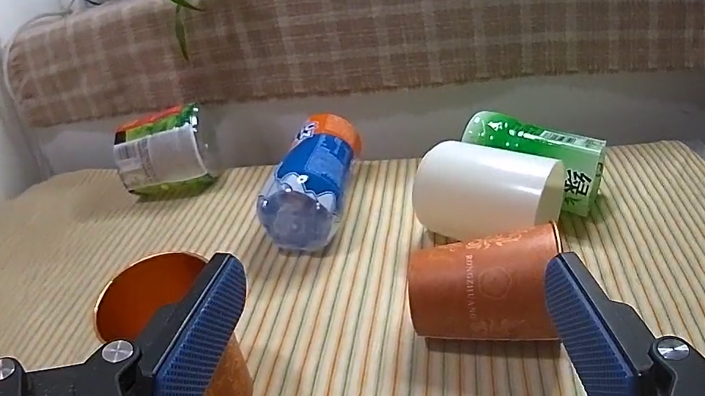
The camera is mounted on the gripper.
To give the cup more sideways clearance from the blue bottle at pixel column 300, row 203, which way should the cup be slid in the image, right or left?
right
If a level laser beam moves downward across the image from its top, which of the blue bottle at pixel column 300, row 203 or the cup does it cross first?
the blue bottle
If this photo were flipped upside down, would the cup appear below the blue bottle at pixel column 300, row 203?
no
If the arm adds an item to the right end of the row formed by the cup and the blue bottle at pixel column 300, row 203, which one does it go next to, the blue bottle at pixel column 300, row 203 or the cup?
the cup
